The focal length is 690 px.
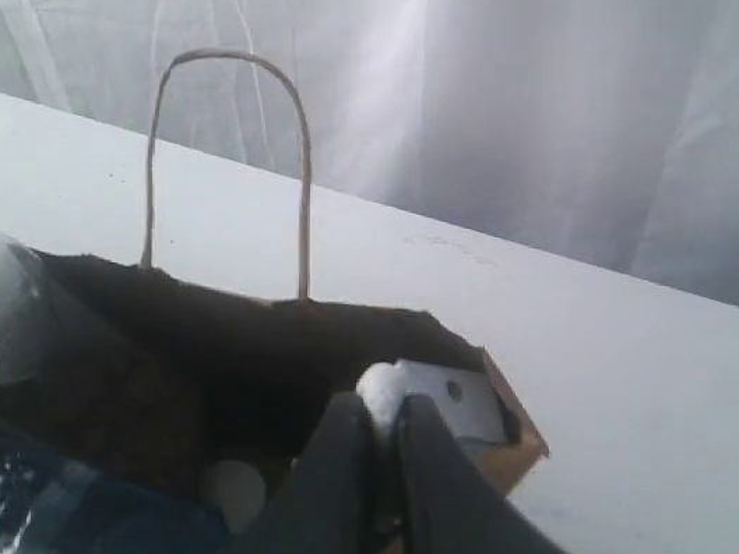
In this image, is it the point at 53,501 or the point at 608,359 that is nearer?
the point at 53,501

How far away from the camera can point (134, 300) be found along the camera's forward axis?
293 mm

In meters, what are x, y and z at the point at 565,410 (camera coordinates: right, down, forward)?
(0.153, 0.105, 0.542)

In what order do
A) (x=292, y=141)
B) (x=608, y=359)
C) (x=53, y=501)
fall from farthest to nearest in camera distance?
(x=292, y=141), (x=608, y=359), (x=53, y=501)

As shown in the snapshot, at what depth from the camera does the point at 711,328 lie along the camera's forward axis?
23.65 inches

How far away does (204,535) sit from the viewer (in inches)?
7.45

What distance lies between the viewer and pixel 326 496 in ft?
0.28

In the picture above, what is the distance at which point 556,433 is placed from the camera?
20.78 inches

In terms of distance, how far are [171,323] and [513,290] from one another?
39.5cm

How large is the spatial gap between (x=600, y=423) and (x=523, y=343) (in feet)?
0.30

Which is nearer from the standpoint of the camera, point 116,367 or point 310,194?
point 116,367

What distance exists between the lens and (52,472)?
0.20 m

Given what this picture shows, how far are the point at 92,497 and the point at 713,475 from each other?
0.46m

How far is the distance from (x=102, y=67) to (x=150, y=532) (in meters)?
0.88

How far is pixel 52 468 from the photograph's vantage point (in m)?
0.20

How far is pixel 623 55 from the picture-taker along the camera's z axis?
1.976 feet

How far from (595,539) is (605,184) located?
36.3 centimetres

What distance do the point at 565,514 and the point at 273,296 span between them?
0.30 meters

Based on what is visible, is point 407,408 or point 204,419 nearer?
point 407,408

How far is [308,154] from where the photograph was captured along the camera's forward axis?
838 millimetres

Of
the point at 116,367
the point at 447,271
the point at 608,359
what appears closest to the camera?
the point at 116,367

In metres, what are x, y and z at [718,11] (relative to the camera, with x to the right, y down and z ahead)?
(0.278, -0.211, 0.549)

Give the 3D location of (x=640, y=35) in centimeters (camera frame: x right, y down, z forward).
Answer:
(23.0, -20.5, 58.5)
